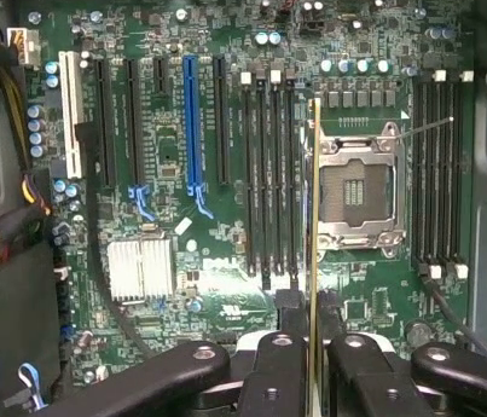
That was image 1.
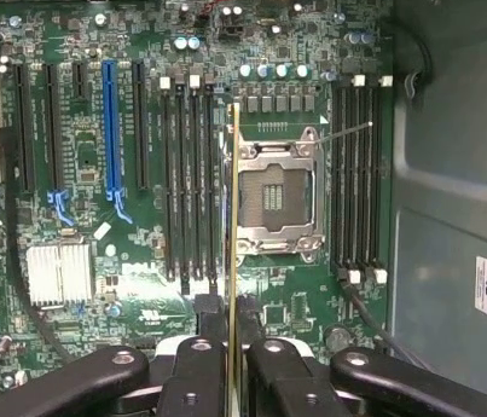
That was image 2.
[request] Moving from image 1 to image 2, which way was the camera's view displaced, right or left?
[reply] right
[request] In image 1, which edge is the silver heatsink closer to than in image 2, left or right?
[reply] right
